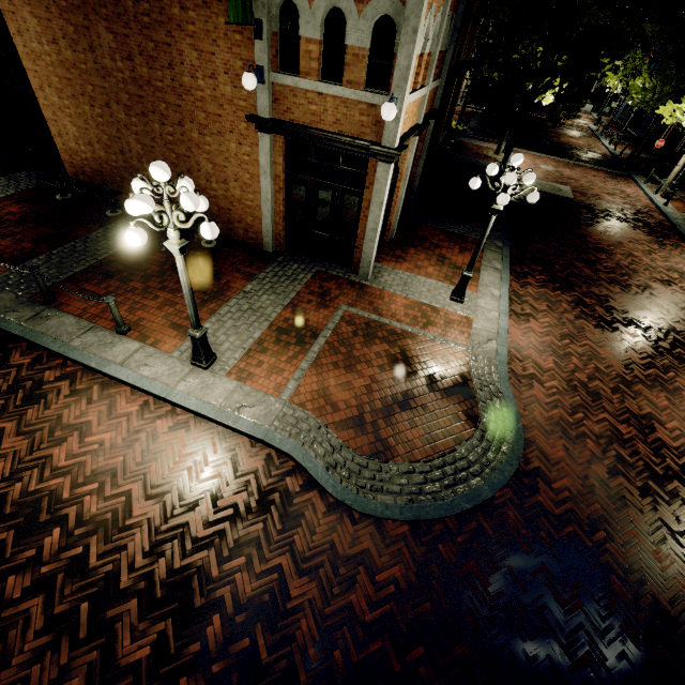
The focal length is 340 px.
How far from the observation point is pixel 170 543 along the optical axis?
468 cm

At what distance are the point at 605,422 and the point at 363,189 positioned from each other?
7457 millimetres

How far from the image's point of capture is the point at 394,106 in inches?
253

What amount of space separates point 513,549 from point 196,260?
9.49 meters

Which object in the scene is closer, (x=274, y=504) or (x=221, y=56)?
(x=274, y=504)

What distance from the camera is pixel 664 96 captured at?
21.9 m

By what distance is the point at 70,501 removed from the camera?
4902mm

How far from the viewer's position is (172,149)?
30.5ft

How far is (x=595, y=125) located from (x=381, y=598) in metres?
48.4

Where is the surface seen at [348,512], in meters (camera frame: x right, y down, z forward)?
(0.09, 2.60, 5.25)

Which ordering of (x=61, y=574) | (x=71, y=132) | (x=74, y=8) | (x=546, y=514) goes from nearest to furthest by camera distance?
(x=61, y=574) → (x=546, y=514) → (x=74, y=8) → (x=71, y=132)

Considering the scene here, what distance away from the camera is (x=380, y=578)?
15.4 ft

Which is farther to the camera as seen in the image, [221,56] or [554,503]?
[221,56]

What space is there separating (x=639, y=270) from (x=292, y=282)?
12773mm

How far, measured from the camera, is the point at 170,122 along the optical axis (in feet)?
29.0

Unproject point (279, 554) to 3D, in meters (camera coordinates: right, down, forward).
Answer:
(-0.87, 2.94, 4.74)

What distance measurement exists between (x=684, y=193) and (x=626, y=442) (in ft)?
76.0

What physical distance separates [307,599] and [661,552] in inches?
219

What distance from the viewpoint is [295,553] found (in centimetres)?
477

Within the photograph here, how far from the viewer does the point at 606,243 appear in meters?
14.0

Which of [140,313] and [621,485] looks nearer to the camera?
[621,485]

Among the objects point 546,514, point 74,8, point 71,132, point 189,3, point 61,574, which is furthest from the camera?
point 71,132

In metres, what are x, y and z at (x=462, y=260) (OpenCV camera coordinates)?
(3.96, -2.69, 11.25)
